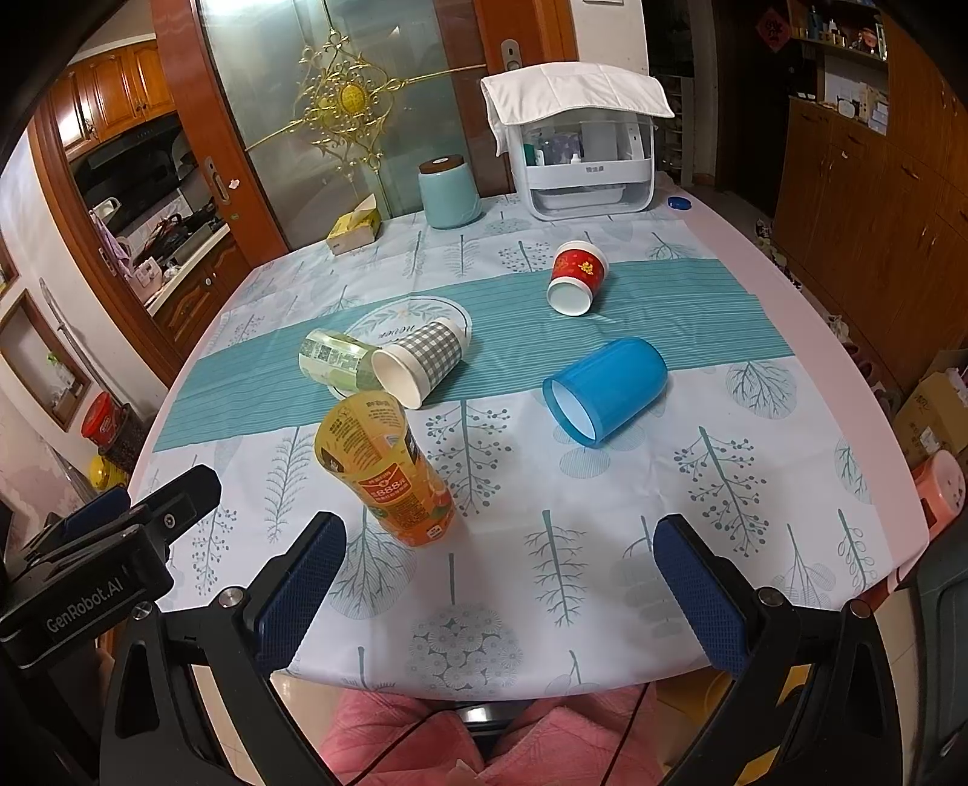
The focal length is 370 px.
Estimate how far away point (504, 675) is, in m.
0.225
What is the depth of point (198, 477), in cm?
11.2
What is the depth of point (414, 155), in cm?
70.6
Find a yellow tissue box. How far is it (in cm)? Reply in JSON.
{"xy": [355, 228], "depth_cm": 67.0}
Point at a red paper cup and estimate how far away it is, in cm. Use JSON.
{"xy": [575, 275], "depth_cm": 40.4}
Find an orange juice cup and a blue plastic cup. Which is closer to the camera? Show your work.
Orange juice cup: at (387, 468), depth ≈ 21.1 cm
Blue plastic cup: at (605, 389), depth ≈ 29.9 cm
Compare the depths: 21.1 < 29.9
Closer to the camera: orange juice cup
